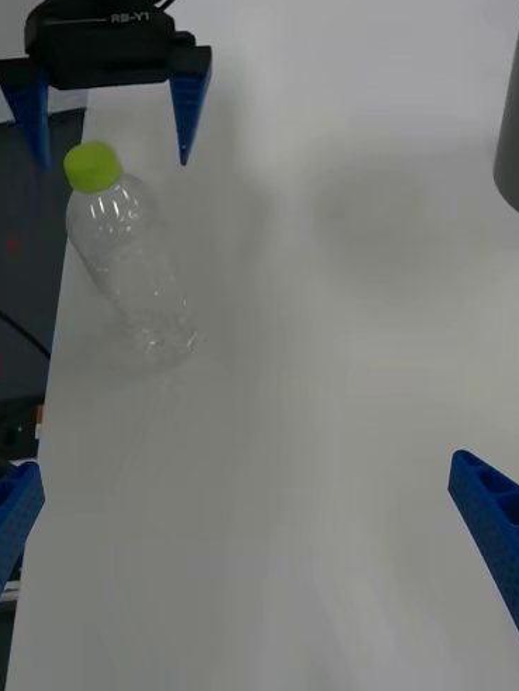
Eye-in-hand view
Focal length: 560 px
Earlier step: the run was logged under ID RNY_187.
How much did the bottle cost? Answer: Can't tell from the photo.
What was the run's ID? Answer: RNY_187
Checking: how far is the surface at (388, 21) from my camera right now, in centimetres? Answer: About 69.4 cm.
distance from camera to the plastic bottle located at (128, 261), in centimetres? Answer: I'd estimate 33.6 cm.
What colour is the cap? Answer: The cap is yellow-green.
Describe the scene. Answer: A clear, empty-looking bottle with a green cap is on a pale, smooth surface. A black gripper with blue pointed fingers is near the bottle's cap, and more blue finger tips show at the left and right edges. Part of a grey object is visible at the upper right.
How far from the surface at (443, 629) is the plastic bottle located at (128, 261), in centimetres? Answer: That's roughly 29.0 cm.
